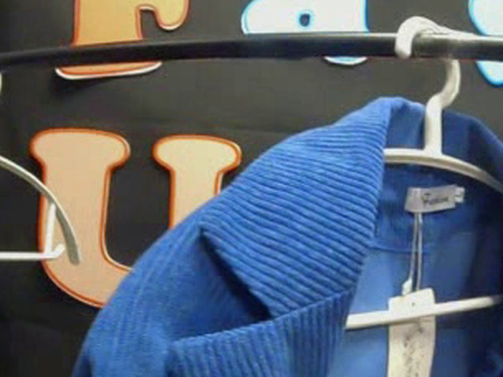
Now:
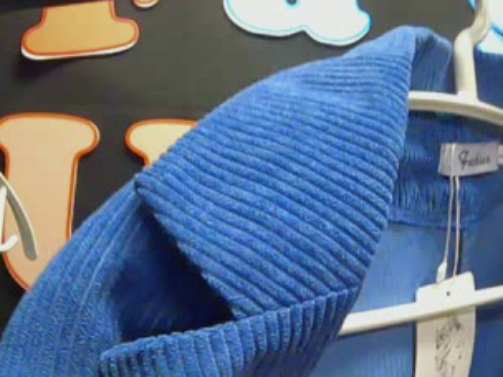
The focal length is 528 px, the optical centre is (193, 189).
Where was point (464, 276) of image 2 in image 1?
[425, 291]
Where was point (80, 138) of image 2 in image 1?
[111, 151]
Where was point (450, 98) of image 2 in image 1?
[418, 152]
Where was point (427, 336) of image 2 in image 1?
[397, 337]
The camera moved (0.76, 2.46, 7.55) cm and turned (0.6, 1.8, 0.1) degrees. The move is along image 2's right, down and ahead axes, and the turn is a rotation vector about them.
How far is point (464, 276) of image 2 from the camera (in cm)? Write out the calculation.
In image 1: (425, 291)
Lens distortion: too large to triangulate
Depth by eye ≈ 20.8 cm
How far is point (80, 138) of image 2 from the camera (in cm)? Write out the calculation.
In image 1: (111, 151)
Lens distortion: too large to triangulate
Depth by eye ≈ 69.3 cm
